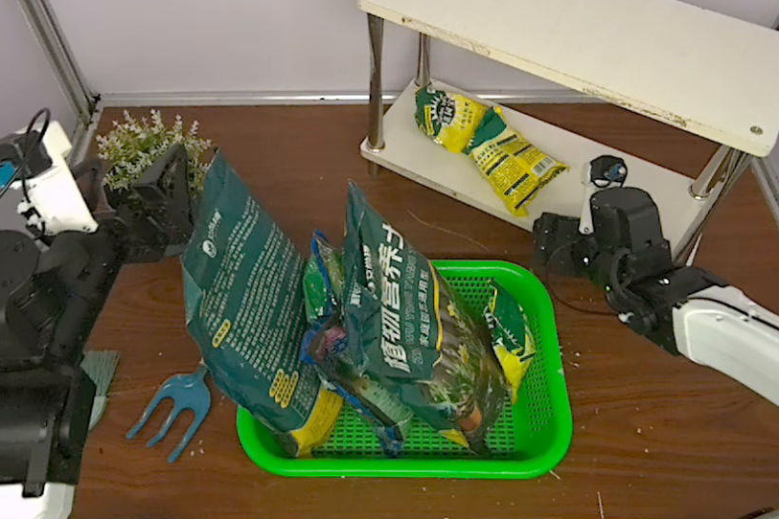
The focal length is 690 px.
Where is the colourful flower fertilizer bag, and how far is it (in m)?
(325, 289), 0.782 m
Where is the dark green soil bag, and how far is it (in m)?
(249, 315), 0.726 m
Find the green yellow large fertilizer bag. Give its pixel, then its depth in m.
(406, 322), 0.726 m
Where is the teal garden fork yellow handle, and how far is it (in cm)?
(174, 389), 88.8 cm
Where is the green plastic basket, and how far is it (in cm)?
(351, 443), 85.3 cm
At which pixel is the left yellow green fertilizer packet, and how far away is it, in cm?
(462, 124), 106.8 cm
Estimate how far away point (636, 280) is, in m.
0.690
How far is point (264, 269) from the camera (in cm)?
77.8
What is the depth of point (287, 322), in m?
0.774
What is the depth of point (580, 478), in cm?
82.7
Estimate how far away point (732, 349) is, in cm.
56.8
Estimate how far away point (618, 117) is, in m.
0.762
